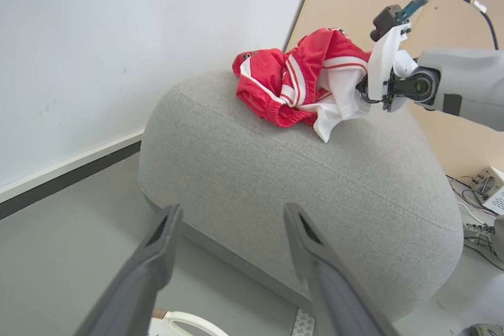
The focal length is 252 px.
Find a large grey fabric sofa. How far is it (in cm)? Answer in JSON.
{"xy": [309, 189], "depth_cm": 36.3}
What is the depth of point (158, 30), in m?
0.617
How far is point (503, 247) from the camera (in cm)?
81.5
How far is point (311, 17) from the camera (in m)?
1.260
